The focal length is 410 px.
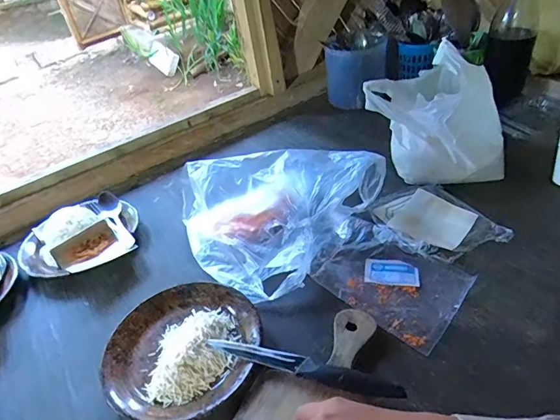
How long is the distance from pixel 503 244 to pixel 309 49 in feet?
2.269

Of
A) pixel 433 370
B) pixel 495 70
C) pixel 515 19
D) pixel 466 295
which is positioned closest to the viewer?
pixel 433 370

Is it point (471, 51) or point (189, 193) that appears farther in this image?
point (471, 51)

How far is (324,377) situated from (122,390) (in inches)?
8.75

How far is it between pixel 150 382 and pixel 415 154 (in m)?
0.526

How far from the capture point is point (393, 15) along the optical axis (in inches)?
35.70

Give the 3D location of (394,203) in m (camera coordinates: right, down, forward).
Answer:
(0.184, -0.010, 0.653)

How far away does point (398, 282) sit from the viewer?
53.5 cm

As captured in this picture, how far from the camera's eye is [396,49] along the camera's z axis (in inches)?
36.15

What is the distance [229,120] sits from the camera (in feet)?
3.045

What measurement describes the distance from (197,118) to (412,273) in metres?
0.562

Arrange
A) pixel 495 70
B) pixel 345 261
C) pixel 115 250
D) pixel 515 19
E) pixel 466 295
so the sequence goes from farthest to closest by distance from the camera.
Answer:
pixel 495 70
pixel 515 19
pixel 115 250
pixel 345 261
pixel 466 295

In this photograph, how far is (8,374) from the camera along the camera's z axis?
0.514 metres

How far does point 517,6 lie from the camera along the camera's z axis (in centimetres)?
77.4

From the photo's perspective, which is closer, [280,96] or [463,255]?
[463,255]

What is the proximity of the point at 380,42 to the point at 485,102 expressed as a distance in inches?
14.32

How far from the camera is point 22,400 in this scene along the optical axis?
0.478 m

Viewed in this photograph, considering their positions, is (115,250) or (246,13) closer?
(115,250)

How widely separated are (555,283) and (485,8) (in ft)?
2.242

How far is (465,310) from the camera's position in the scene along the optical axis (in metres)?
0.496

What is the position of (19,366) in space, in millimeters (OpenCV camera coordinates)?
(-332, 200, 519)

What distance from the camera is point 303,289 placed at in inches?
21.37

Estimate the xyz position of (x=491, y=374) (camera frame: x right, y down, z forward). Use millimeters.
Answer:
(230, 179, 443)
